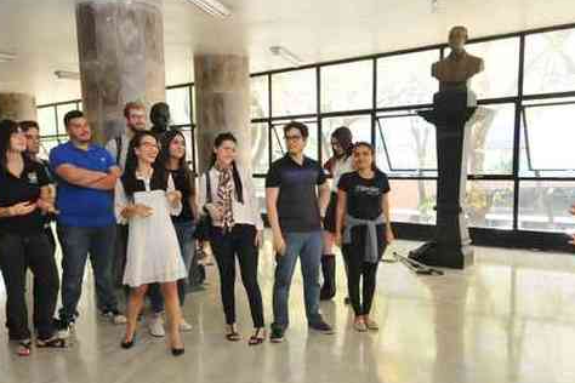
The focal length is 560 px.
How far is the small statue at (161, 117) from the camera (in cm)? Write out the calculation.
Edge pixels: (157, 102), (160, 138)
Real size ≈ 29.1 cm
Size in pixels = √((160 − 157)² + (138 − 102)²) = 36 px
Depth = focal length × real size ÷ size in pixels = 560 × 29.1 ÷ 36 = 452.7 cm
